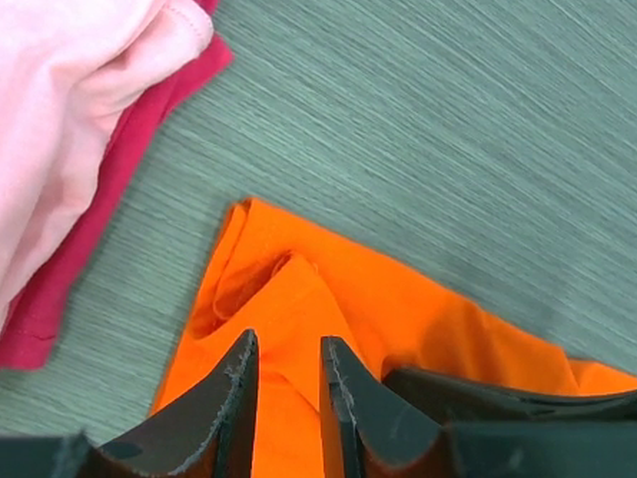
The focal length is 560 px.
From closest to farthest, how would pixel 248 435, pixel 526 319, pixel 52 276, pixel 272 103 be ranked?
pixel 248 435 → pixel 52 276 → pixel 272 103 → pixel 526 319

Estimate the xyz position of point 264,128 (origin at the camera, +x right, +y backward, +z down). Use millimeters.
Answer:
(-26, -266, -51)

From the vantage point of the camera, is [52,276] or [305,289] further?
[305,289]

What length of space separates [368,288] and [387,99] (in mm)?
98

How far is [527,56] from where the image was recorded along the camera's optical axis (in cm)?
32.9

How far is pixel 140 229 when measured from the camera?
24.0 centimetres

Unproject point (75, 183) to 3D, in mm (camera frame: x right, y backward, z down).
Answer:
(-87, -201, -20)

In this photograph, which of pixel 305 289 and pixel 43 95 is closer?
pixel 43 95

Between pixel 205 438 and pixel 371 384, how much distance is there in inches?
1.54

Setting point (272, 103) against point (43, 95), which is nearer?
point (43, 95)

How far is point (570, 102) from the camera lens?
1.107 ft

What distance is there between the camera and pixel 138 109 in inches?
9.04

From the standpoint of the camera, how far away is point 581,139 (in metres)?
0.338

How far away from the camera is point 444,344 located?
281 millimetres

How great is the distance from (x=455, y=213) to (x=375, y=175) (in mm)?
50

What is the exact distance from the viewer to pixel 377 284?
10.61 inches

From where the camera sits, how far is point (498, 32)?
12.71 inches

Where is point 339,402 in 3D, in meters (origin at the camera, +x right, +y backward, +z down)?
(0.004, -0.097, 0.029)

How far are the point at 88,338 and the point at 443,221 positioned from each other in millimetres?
181

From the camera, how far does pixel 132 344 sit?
9.17 inches

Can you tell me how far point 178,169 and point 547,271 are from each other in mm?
208

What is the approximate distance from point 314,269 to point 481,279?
10.3 cm

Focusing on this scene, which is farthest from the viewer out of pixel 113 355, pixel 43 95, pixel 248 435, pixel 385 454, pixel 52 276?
pixel 113 355
